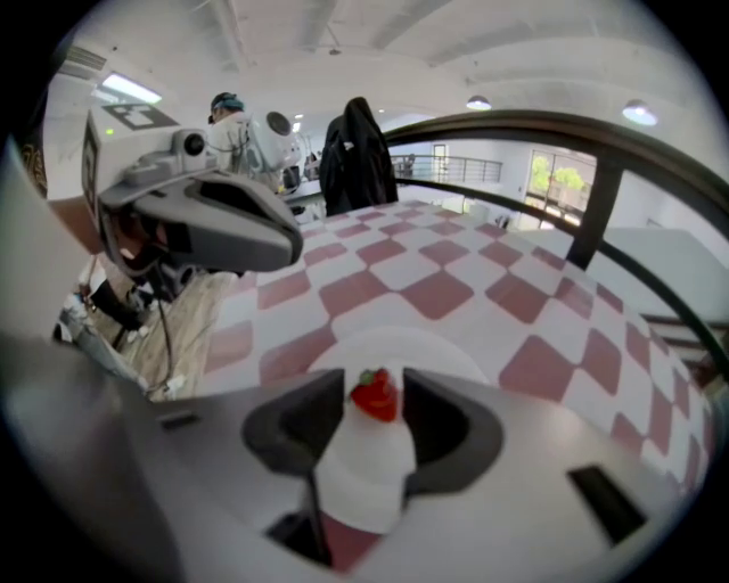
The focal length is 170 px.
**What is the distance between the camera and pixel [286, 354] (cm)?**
16 cm

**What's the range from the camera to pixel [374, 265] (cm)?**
27 cm

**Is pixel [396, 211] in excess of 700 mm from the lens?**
no

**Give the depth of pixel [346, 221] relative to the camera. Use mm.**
460 mm

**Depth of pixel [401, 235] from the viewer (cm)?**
34 cm

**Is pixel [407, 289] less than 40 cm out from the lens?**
yes

